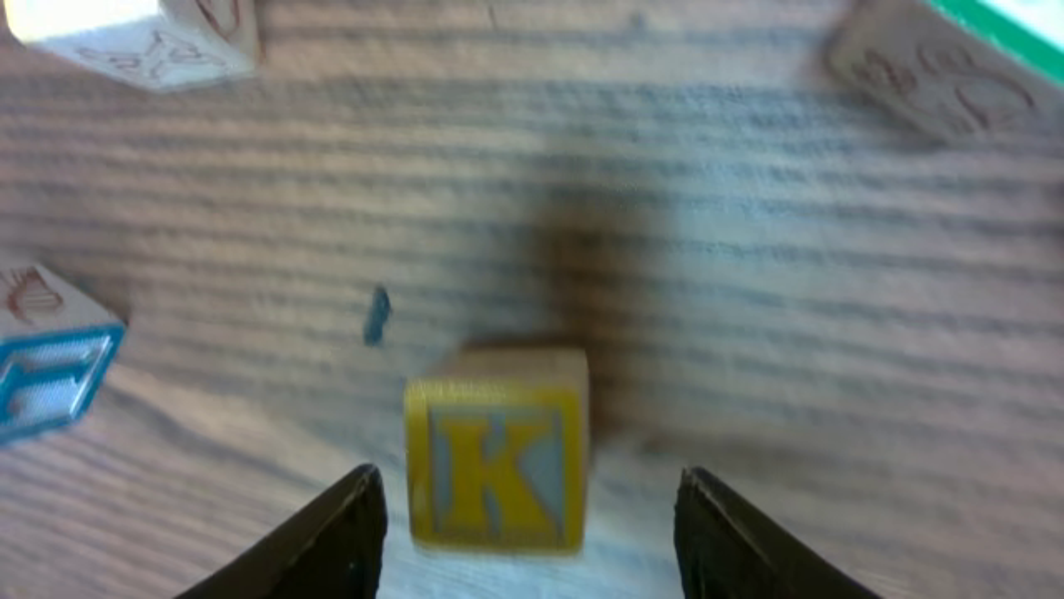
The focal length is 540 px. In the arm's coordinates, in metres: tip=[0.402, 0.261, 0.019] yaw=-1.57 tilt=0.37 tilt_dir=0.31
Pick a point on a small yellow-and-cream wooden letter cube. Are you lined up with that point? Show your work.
Small yellow-and-cream wooden letter cube: at (496, 408)
Where the gripper would land: (526, 495)
Error right in the picture ≈ -0.004 m
Error up in the picture ≈ 0.017 m
Picture right, in the arm's axes = (cos(yaw), sin(yaw)) = (cos(-1.57), sin(-1.57)) = (0.001, -1.000)
Picture up, in the arm's axes = (-sin(yaw), cos(yaw)) = (1.000, 0.001)
Move = error right · picture right + error up · picture up = -0.004 · (0.001, -1.000) + 0.017 · (1.000, 0.001) = (0.017, 0.004) m
Target = tip + move = (0.402, 0.261) + (0.017, 0.004) = (0.419, 0.265) m
Length of the move = √(0.017² + 0.004²) = 0.017 m
Lined up (within 0.02 m)? 0.017 < 0.02, so yes
